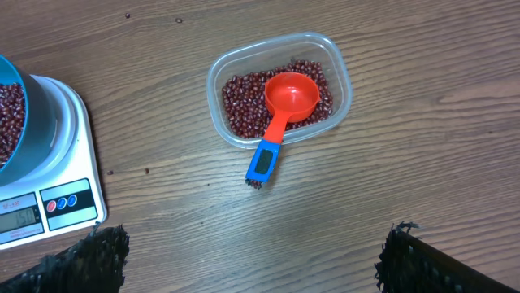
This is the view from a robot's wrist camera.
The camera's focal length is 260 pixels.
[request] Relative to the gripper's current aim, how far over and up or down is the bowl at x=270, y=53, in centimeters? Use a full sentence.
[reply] The alignment correction needed for the bowl at x=270, y=53 in the gripper's frame is 1.3 cm right and 4.0 cm up.
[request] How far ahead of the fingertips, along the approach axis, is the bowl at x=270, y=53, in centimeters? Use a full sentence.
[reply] In the gripper's forward direction, the gap from the tips to the bowl at x=270, y=53 measures 26.2 cm.
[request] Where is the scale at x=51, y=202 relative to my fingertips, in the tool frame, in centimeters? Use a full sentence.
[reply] It's 27.3 cm left, 14.0 cm down and 20.8 cm forward in the gripper's frame.
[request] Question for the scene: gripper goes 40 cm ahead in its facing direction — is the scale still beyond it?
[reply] No
